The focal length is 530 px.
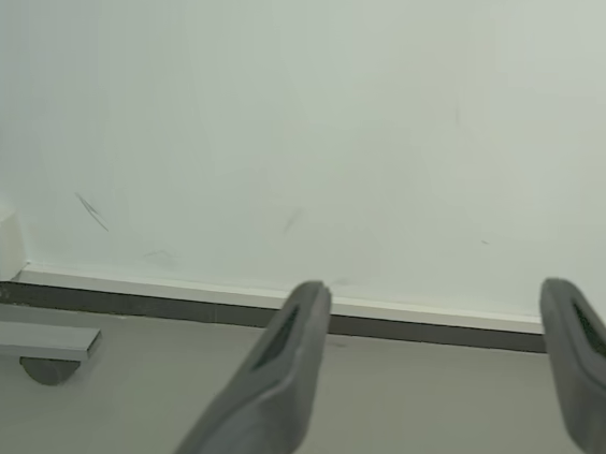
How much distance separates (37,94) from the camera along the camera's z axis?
0.734 metres

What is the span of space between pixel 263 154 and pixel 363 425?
0.386m

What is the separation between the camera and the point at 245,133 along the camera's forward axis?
0.714 m

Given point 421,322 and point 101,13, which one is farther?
point 421,322

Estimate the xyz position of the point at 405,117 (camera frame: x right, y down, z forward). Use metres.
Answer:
(0.132, -0.141, 0.668)

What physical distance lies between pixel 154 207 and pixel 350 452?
0.427 meters

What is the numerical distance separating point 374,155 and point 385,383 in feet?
1.097

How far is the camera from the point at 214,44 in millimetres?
667

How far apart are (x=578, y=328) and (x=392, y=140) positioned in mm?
619

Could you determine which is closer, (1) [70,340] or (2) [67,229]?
(1) [70,340]

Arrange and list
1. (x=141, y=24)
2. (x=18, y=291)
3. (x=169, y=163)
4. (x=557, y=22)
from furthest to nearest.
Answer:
(x=18, y=291) > (x=169, y=163) > (x=141, y=24) > (x=557, y=22)

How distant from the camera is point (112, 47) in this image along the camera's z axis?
2.264 ft

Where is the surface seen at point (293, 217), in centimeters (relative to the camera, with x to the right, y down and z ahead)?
(-0.9, -1.3, 76.3)

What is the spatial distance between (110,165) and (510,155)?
1.747 feet

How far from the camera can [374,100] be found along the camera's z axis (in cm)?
66.4

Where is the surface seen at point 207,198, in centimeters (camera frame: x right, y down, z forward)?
(-12.4, -3.9, 76.8)

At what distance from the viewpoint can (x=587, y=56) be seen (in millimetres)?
592

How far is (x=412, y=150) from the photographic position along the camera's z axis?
688mm

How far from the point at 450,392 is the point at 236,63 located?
0.535 metres

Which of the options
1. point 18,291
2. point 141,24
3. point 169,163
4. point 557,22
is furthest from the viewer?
point 18,291

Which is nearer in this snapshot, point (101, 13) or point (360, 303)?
point (101, 13)

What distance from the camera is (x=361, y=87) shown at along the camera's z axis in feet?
2.164

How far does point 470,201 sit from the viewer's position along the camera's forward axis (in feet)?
2.319
